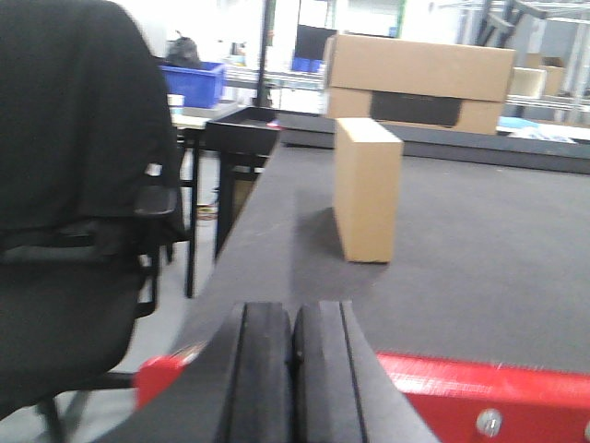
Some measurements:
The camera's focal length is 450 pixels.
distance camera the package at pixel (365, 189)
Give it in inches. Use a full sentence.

The camera sees the package at pixel (365, 189) at a depth of 19.3 inches.

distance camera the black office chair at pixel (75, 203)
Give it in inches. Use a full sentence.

The camera sees the black office chair at pixel (75, 203) at a depth of 43.6 inches.

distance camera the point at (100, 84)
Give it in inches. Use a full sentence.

The camera sees the point at (100, 84) at a depth of 41.8 inches.

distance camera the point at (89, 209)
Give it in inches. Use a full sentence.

The camera sees the point at (89, 209) at a depth of 43.5 inches.

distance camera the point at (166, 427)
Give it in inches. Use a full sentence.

The camera sees the point at (166, 427) at a depth of 2.6 inches.

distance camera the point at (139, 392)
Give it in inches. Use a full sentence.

The camera sees the point at (139, 392) at a depth of 9.4 inches.

